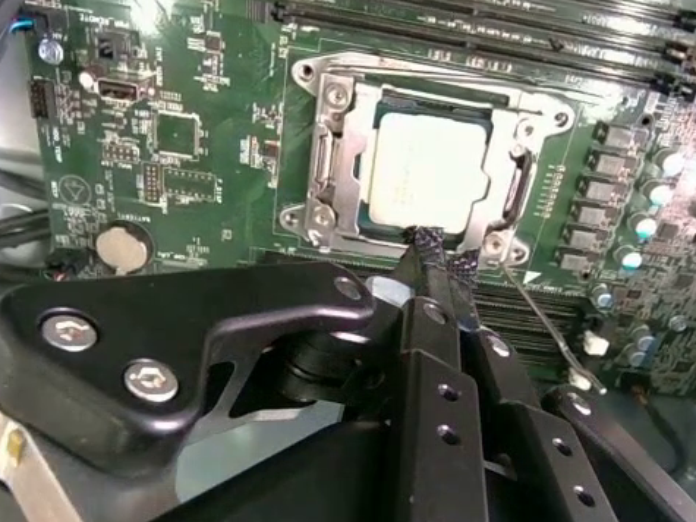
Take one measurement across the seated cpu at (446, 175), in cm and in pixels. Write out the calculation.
True size ≈ 4.3 cm
Endpoints: (373, 165), (487, 182)
Apparent size = √((487 − 373)² + (182 − 165)²) = 115 px
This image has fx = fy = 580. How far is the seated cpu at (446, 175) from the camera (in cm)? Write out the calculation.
Depth = focal length × true size / apparent size = 580 × 4.3 / 115 = 21.7 cm
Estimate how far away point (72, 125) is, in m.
0.213
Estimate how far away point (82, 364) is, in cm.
6.9
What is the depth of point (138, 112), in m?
0.210
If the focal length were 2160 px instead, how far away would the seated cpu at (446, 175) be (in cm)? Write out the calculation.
Depth = focal length × true size / apparent size = 2160 × 4.3 / 115 = 80.8 cm
